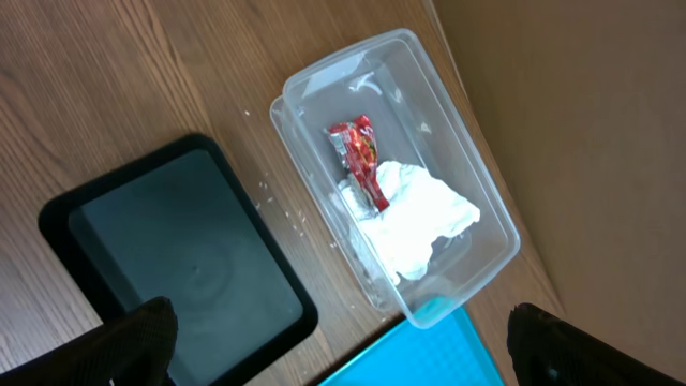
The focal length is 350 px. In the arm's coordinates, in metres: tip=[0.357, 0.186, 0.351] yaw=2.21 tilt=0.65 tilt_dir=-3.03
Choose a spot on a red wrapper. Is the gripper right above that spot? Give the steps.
Red wrapper: at (351, 134)
Going straight down, the gripper lands at: (238, 247)
Gap right in the picture ≈ 0.137 m
Gap up in the picture ≈ 0.149 m
Picture right, in the arm's axes = (cos(yaw), sin(yaw)) = (cos(2.21), sin(2.21)) = (-0.597, 0.803)
Picture up, in the arm's axes = (-sin(yaw), cos(yaw)) = (-0.803, -0.597)
Move = gap right × picture right + gap up × picture up = 0.137 × (-0.597, 0.803) + 0.149 × (-0.803, -0.597) = (-0.201, 0.021) m
Target = tip + move = (0.357, 0.186) + (-0.201, 0.021) = (0.156, 0.207) m
Length of the move = √((-0.201)² + 0.021²) = 0.202 m
Lined up (within 0.02 m)? 0.202 ≥ 0.02, so no
